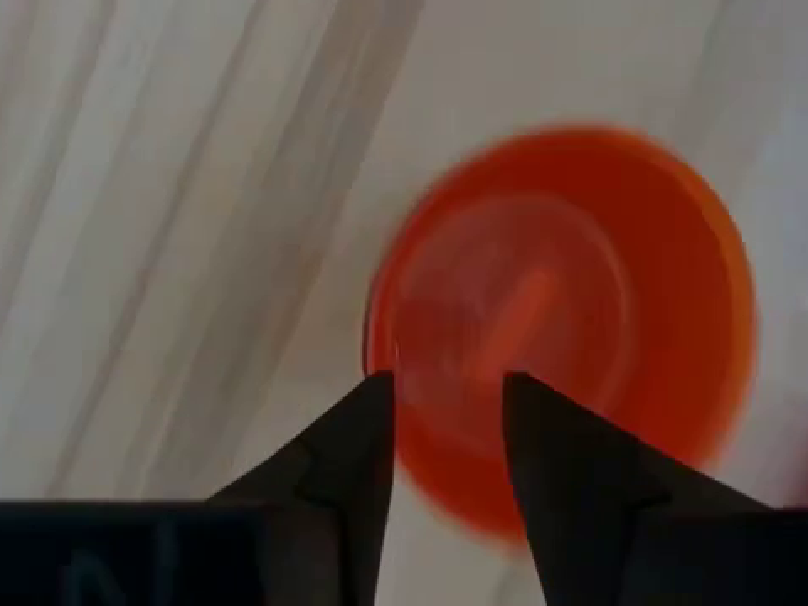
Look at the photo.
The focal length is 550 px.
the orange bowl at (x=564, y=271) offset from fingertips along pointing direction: 8.7 cm
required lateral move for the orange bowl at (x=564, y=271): right
